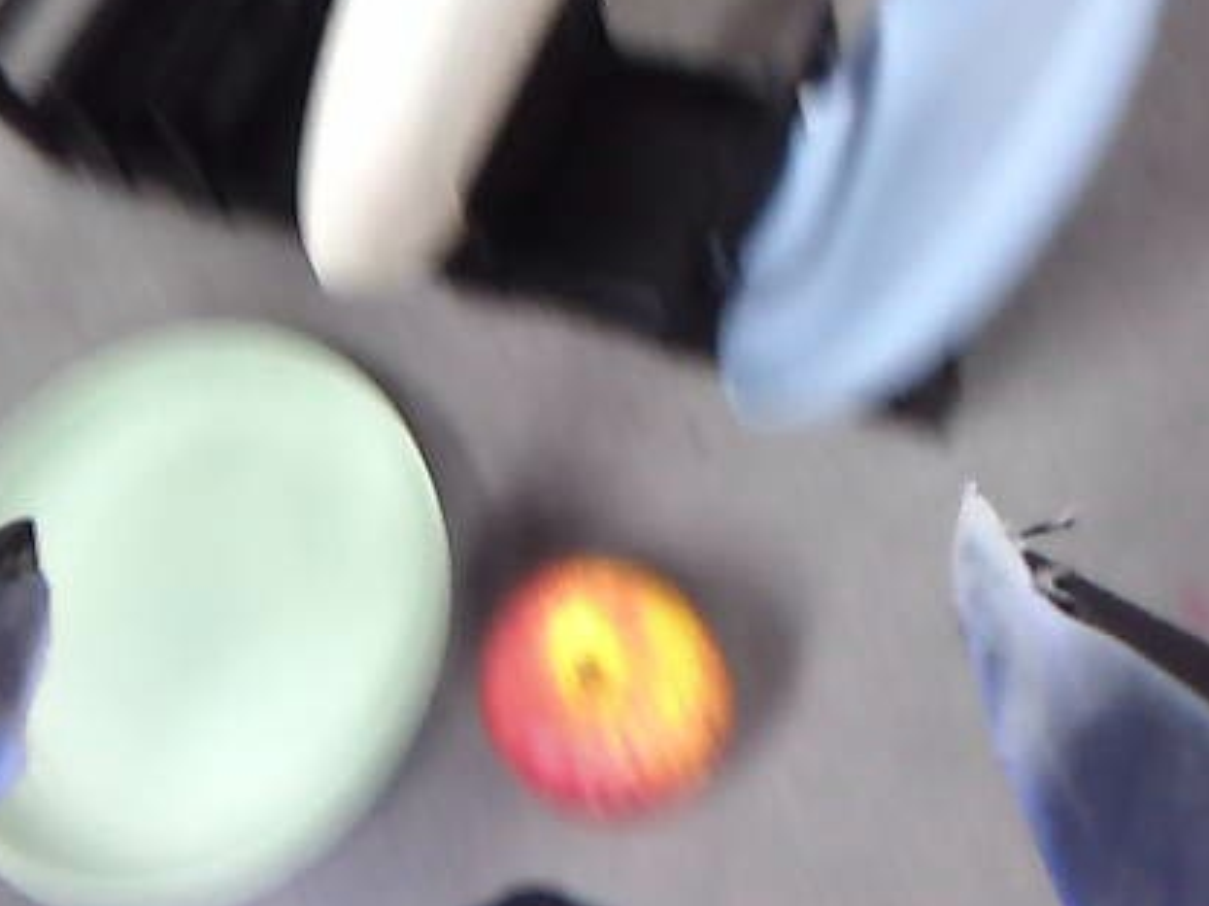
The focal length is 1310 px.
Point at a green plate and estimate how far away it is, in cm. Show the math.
Location: (222, 485)
Edge pixels: (162, 333), (238, 902)
Apparent size = √((238 - 162)² + (902 - 333)²) = 574 px
Physical size ≈ 21.0 cm
Distance = focal length · physical size / apparent size = 1310 · 21.0 / 574 = 47.9 cm
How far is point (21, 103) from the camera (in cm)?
53.7
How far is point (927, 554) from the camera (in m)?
0.42
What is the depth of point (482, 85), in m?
0.38
